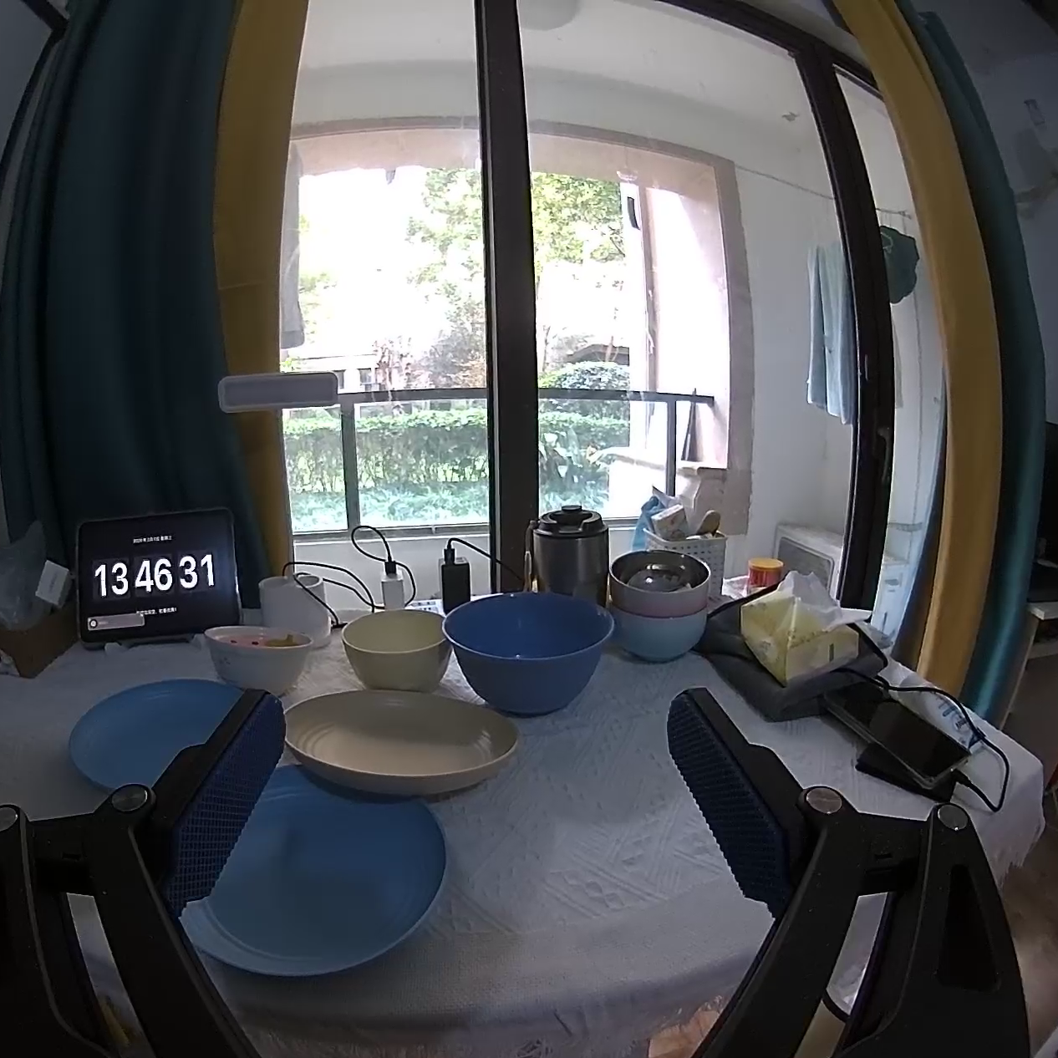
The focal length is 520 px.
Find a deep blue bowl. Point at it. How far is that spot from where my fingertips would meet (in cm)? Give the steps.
Where the fingertips would meet: at (479, 688), depth ≈ 12.9 cm
Deep blue bowl: at (545, 639), depth ≈ 55.3 cm
Forward = object depth - fingertip depth = 55.3 - 12.9 = 42.4 cm
Right of the fingertips ≈ 7.5 cm
Down from the fingertips ≈ 6.5 cm
Total distance = √(forward² + right² + down²) = √(42.4² + 7.5² + 6.5²) = 43.5 cm
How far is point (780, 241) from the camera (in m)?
1.916
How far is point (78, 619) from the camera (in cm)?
54.6
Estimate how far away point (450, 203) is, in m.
1.383
